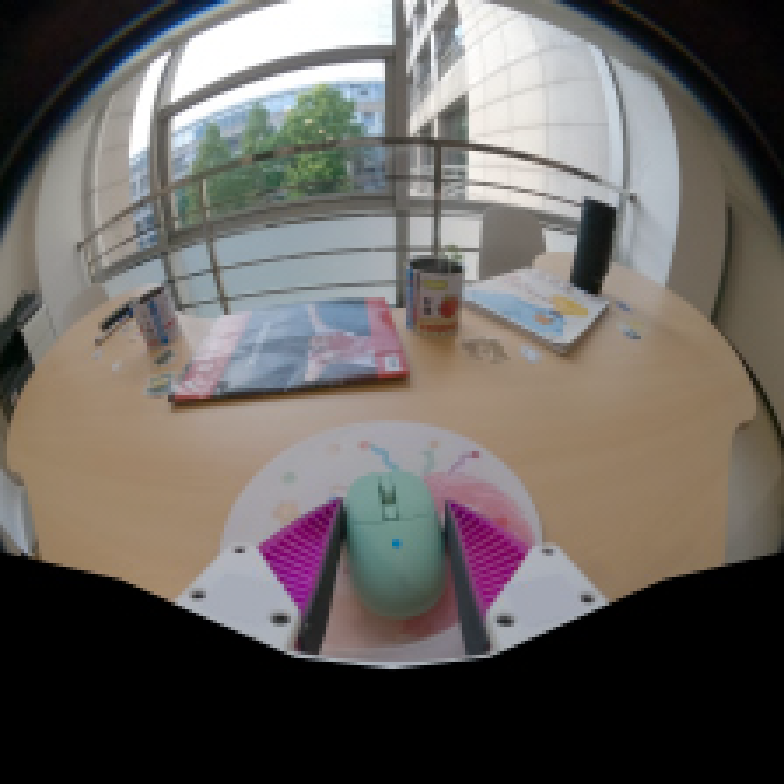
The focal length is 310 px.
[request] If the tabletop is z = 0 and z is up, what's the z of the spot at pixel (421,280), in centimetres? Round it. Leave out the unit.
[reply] 7
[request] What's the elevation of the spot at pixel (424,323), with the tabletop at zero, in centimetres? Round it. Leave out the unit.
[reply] 2
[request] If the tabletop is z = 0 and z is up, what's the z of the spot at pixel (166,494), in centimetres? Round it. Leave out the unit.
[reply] 0
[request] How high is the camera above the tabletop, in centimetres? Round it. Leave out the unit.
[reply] 20
